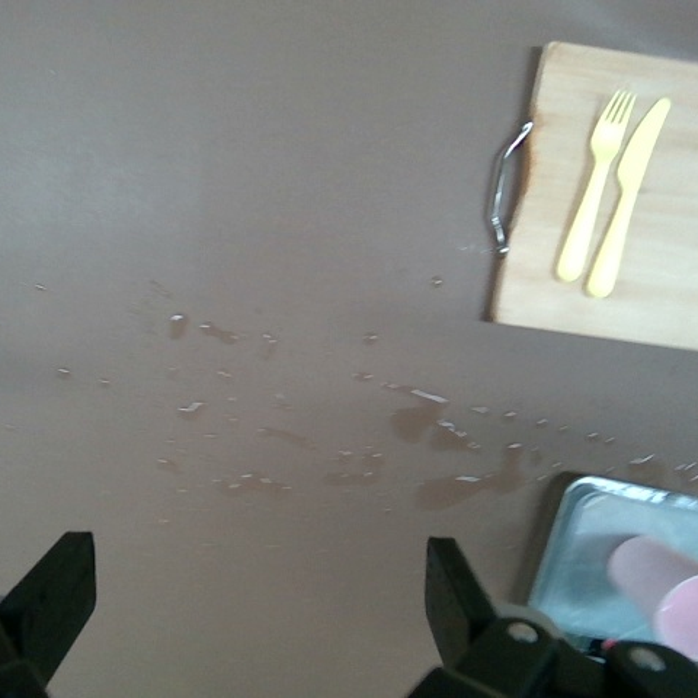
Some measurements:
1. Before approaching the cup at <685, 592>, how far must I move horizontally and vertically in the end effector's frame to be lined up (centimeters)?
Shift 31.9 cm right and 15.1 cm down.
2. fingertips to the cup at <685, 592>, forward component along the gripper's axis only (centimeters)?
About 26.8 cm, forward only.
